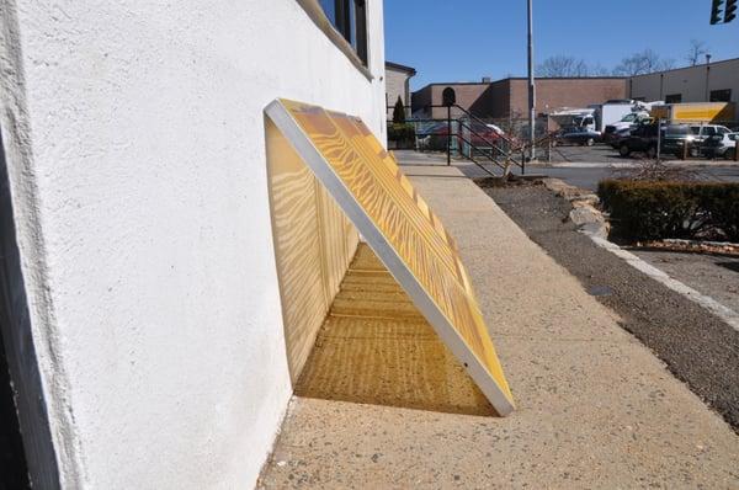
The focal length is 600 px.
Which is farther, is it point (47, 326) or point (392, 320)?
point (392, 320)

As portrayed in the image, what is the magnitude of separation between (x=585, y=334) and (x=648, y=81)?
204 ft

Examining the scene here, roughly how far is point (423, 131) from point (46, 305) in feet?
110

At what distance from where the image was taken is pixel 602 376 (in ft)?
11.7

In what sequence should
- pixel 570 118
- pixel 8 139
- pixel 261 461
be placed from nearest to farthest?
1. pixel 8 139
2. pixel 261 461
3. pixel 570 118

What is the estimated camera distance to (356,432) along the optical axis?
293cm

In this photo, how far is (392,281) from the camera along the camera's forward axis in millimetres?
5535

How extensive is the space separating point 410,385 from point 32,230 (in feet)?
8.41

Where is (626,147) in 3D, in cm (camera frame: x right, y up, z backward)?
(1412, 538, -3325)

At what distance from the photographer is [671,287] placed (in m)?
5.50

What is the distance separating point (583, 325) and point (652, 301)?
3.38 feet

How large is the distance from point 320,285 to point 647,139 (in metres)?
32.0

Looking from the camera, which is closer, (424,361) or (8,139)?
(8,139)

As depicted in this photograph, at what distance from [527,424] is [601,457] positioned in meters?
0.40

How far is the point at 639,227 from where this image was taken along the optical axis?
9.84 metres

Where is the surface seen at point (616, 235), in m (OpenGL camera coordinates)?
(4.21, 0.16, -10.30)

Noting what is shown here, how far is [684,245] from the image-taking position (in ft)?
30.6

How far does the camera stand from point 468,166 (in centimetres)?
2253

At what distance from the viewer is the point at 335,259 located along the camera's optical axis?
521 cm

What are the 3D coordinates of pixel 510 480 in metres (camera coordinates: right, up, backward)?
(0.60, -1.00, -2.56)

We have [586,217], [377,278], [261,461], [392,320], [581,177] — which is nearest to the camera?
[261,461]

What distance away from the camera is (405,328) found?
4.34 meters

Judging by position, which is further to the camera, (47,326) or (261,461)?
(261,461)
